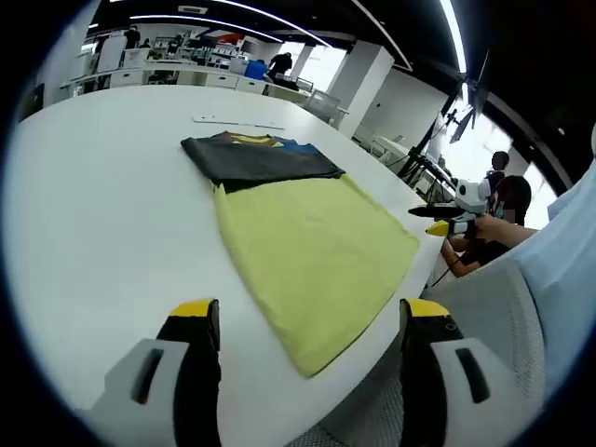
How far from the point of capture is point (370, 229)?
0.338 meters

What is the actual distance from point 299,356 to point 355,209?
0.285m

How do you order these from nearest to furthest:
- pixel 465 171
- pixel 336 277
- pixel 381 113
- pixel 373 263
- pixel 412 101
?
pixel 336 277 → pixel 373 263 → pixel 465 171 → pixel 412 101 → pixel 381 113

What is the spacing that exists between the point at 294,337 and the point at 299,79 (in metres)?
5.027

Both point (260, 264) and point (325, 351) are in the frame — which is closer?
point (325, 351)

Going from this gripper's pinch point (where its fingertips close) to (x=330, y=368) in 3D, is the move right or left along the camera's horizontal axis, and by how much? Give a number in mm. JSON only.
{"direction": "right", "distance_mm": 23}

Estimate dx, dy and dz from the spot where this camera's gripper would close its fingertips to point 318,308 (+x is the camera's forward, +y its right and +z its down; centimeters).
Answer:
(5.7, 1.3, 4.0)

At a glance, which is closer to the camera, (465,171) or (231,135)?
(231,135)

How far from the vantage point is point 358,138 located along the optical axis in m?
4.890

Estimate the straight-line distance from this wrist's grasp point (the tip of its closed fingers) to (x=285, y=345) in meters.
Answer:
0.062

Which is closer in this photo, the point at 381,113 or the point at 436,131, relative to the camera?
the point at 436,131

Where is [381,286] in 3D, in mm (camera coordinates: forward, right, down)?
(242, 100, 93)

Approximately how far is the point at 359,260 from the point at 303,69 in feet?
21.712

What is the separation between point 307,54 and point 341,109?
357.1 cm

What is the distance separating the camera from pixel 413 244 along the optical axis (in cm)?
37.2

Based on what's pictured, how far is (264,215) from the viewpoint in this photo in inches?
9.71

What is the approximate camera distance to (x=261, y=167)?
32.3 centimetres

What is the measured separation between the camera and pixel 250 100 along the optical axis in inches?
30.02

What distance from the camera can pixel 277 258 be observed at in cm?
20.7

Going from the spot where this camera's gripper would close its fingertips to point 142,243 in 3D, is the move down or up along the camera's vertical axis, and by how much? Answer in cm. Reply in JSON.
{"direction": "up", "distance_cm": 2.5}

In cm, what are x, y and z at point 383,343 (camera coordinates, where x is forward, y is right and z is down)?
(17.5, 8.5, 14.1)

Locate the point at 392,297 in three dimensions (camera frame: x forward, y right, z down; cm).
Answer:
(23.5, 11.6, 10.9)

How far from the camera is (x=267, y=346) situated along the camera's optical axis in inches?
5.26

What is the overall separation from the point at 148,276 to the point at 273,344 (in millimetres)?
124

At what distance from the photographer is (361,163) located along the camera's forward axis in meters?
0.650

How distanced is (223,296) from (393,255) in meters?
0.271

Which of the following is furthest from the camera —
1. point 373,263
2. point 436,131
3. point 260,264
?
point 436,131
